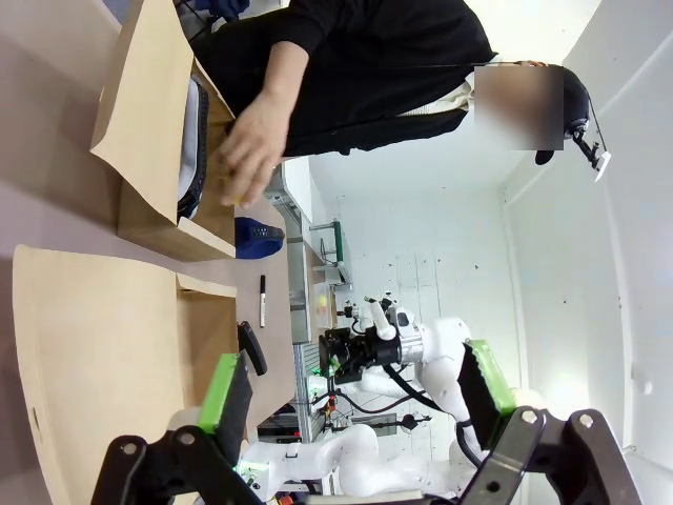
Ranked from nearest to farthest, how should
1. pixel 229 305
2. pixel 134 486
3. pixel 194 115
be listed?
pixel 134 486 < pixel 194 115 < pixel 229 305

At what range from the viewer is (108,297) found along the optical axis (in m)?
0.27

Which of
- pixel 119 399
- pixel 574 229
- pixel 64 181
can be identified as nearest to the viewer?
pixel 119 399

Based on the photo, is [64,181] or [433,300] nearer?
[64,181]

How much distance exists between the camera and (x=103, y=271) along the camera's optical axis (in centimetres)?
26.8

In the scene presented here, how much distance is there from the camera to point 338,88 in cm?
71.6

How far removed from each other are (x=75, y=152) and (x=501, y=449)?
16.97 inches

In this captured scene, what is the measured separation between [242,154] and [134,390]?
33.9cm

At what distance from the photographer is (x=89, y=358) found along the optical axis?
0.24 meters

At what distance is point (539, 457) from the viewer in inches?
3.51

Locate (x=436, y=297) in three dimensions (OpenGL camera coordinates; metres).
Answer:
(0.838, -0.326, -3.094)

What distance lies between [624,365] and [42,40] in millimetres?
2447

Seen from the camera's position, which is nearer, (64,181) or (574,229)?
(64,181)

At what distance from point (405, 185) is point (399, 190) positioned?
0.300 ft

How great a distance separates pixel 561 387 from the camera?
228.1 centimetres

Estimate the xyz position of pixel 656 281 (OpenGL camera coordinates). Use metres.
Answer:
(1.555, -0.113, -1.380)

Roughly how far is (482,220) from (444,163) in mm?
649

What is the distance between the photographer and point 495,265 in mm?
3121

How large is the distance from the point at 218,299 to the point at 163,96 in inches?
12.46

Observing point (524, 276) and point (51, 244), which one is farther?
point (524, 276)

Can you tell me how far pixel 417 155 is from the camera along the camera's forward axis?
9.697 ft

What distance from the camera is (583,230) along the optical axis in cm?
205.0

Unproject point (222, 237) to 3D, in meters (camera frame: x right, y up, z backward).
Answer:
(-0.177, 0.032, -0.575)
